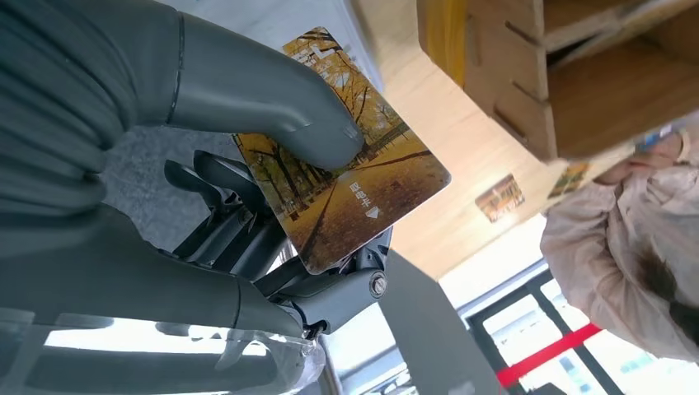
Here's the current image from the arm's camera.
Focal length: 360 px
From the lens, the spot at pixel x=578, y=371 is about 265.9 centimeters away.
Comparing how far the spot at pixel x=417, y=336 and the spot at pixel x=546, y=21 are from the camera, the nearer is the spot at pixel x=546, y=21.
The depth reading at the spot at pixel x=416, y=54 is 24.5 centimeters.
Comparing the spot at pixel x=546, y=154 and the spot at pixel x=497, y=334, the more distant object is the spot at pixel x=497, y=334.
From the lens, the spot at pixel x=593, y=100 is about 17.4 centimeters away.
